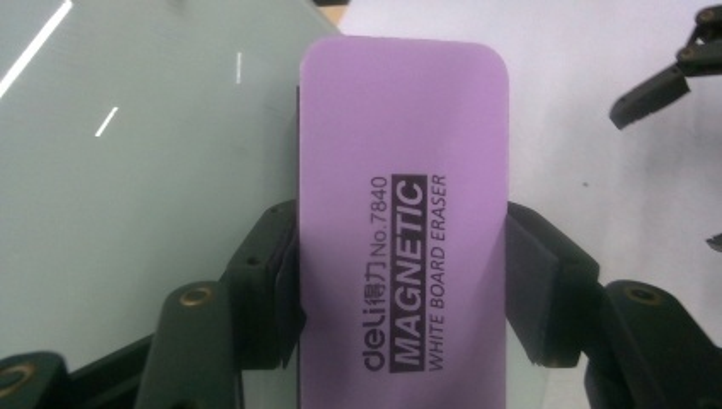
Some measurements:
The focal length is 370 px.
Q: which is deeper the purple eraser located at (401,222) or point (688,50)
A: Point (688,50).
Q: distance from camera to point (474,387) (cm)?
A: 8.8 cm.
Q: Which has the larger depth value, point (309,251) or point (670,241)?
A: Point (670,241).
